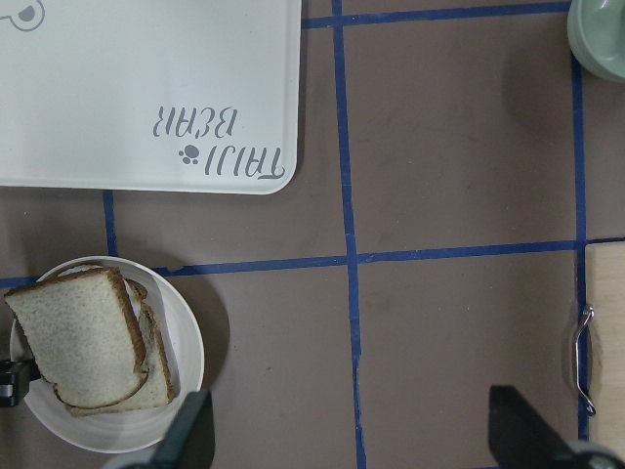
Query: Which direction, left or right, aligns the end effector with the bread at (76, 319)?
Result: Left
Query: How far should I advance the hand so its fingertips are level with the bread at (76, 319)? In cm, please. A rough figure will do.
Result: Approx. 26 centimeters
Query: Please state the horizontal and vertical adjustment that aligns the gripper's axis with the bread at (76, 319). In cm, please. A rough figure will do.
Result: Left: 24 centimeters, down: 5 centimeters
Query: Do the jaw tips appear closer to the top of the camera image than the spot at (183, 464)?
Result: Yes
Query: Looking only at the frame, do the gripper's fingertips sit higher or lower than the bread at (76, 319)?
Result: Lower
